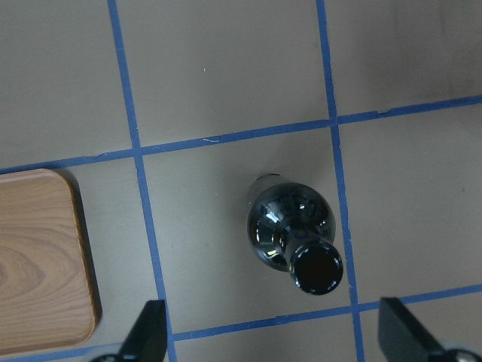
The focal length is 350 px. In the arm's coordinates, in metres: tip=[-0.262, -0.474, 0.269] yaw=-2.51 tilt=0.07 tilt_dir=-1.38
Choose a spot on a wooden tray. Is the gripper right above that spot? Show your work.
Wooden tray: pixel (47, 309)
Where the gripper would land: (255, 247)
Offset right in the picture ~ -0.257 m
Offset up in the picture ~ -0.114 m
Picture right, in the arm's axes = (cos(yaw), sin(yaw)) = (cos(-2.51), sin(-2.51)) = (-0.807, -0.590)
Picture up, in the arm's axes = (-sin(yaw), cos(yaw)) = (0.590, -0.807)
Move = offset right * picture right + offset up * picture up = -0.257 * (-0.807, -0.590) + (-0.114) * (0.590, -0.807) = (0.140, 0.244) m
Goal = tip + move = (-0.262, -0.474) + (0.140, 0.244) = (-0.122, -0.230) m
Distance to move = sqrt(0.140**2 + 0.244**2) = 0.281 m
Lined up (within 0.02 m)? 0.281 >= 0.02, so no
